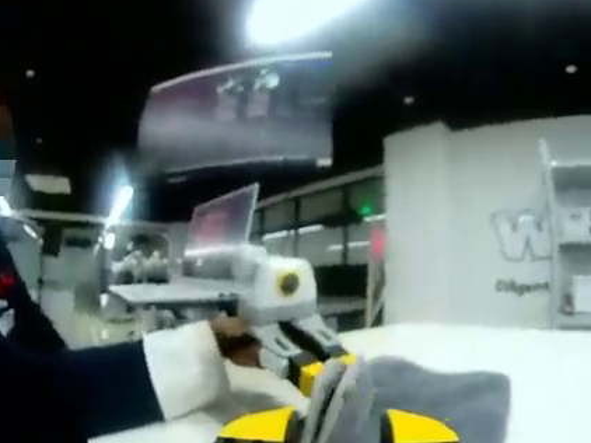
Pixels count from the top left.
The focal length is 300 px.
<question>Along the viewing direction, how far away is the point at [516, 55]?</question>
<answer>1.68 meters.</answer>
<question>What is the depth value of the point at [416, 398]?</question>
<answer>0.27 meters.</answer>
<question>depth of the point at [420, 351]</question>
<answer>0.60 meters.</answer>
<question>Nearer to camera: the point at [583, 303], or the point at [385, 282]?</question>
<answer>The point at [583, 303].</answer>
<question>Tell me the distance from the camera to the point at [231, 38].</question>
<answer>2.12 meters.</answer>
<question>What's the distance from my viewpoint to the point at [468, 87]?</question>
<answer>2.31 meters.</answer>
